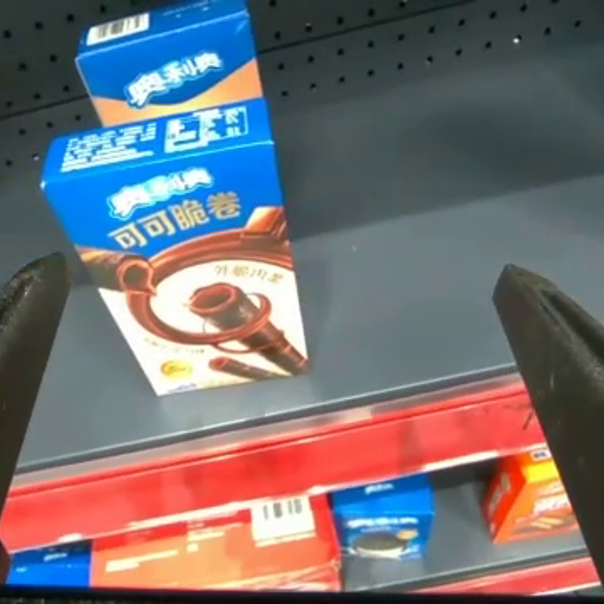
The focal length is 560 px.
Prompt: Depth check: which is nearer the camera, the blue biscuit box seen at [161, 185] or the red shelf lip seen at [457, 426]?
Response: The blue biscuit box.

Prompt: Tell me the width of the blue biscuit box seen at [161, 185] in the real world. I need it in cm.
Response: 8.3 cm.

